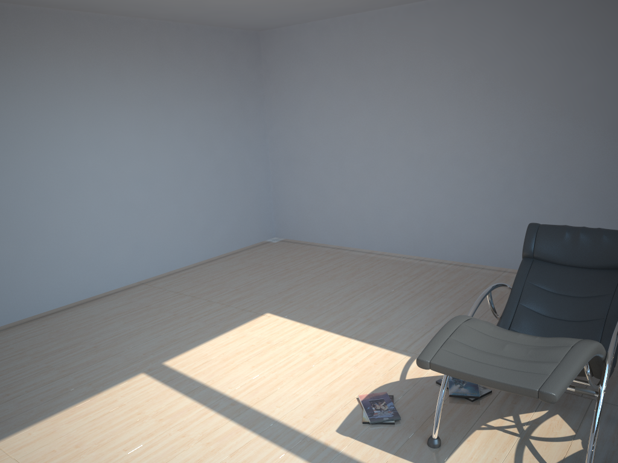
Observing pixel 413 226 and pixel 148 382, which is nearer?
pixel 148 382

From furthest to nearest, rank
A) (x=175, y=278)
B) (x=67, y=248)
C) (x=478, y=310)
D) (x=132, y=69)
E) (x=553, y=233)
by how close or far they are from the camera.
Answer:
1. (x=175, y=278)
2. (x=132, y=69)
3. (x=67, y=248)
4. (x=478, y=310)
5. (x=553, y=233)

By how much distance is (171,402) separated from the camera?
3.58 metres

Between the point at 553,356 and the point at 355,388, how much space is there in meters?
1.52

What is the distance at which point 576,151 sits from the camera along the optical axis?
5.19m

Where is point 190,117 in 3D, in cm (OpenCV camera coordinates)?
(-144, -138, 651)

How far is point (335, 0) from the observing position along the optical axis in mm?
5532

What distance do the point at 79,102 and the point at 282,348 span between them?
3.27 metres

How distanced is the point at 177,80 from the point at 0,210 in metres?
2.47

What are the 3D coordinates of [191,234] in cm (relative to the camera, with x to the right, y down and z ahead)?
(-148, 4, 669)

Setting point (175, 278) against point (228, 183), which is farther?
point (228, 183)

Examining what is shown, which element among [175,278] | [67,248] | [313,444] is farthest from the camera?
[175,278]

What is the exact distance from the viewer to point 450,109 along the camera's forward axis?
5.88m

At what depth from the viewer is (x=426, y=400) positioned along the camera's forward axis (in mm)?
3418

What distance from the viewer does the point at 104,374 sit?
4022 millimetres

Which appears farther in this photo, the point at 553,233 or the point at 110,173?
the point at 110,173

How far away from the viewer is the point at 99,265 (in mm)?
5744

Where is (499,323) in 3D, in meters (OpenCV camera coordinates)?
(1.24, 0.60, 3.50)

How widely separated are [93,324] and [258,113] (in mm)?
3724

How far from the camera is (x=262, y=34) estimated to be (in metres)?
7.28

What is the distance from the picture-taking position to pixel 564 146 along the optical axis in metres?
5.25

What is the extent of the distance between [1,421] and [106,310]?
1.98m

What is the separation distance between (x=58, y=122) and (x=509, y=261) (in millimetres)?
4886
